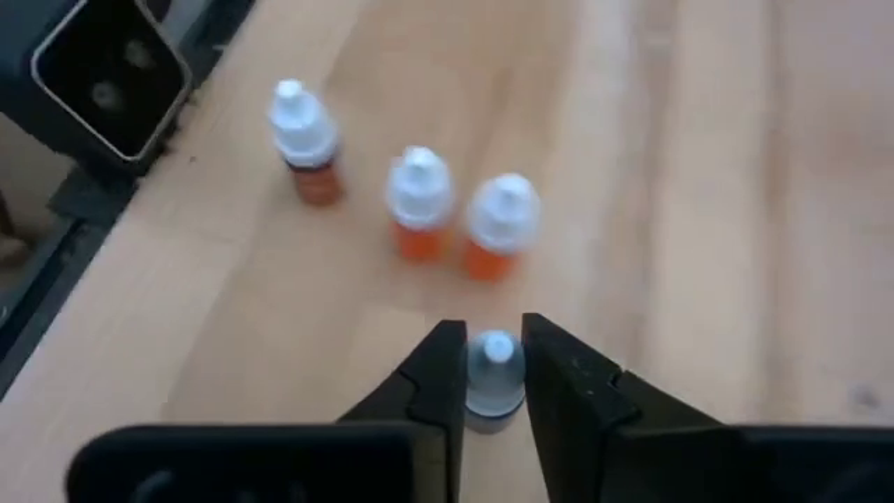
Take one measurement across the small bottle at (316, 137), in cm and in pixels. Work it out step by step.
True size ≈ 1.8 cm
Edges: (281, 153), (336, 129)
Apparent size = √((336 − 281)² + (153 − 129)²) = 60 px
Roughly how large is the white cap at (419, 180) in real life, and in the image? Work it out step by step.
True size ≈ 2.3 cm
Edges: (419, 147), (419, 229)
Apparent size = 229 − 147 = 82 px
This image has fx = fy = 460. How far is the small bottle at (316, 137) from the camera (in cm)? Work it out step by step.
Distance = focal length × true size / apparent size = 460 × 1.8 / 60 = 13.8 cm
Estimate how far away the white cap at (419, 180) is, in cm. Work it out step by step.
Distance = focal length × true size / apparent size = 460 × 2.3 / 82 = 12.9 cm
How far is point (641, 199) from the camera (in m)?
0.169
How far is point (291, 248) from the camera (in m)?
0.154
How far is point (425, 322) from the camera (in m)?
0.146
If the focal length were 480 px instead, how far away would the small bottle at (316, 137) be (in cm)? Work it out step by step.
Distance = focal length × true size / apparent size = 480 × 1.8 / 60 = 14.4 cm
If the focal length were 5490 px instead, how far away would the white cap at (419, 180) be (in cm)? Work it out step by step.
Distance = focal length × true size / apparent size = 5490 × 2.3 / 82 = 154.0 cm
